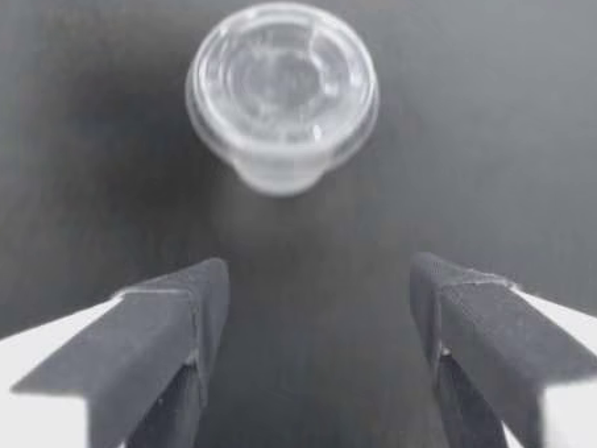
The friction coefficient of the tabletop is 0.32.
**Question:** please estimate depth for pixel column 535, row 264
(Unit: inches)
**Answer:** 8.4

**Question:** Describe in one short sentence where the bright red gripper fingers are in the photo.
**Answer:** The gripper fingers at the lower left and lower right are dark grey, not bright red.

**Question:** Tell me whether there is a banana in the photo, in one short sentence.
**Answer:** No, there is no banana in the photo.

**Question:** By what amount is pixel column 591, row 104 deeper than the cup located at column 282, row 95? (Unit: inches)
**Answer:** 1.3

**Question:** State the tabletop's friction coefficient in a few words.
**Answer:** It is 0.32.

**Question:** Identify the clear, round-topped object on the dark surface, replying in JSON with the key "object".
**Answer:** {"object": "plastic cup with a lid"}

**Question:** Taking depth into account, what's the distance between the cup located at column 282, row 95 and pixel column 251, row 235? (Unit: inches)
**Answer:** 1.4

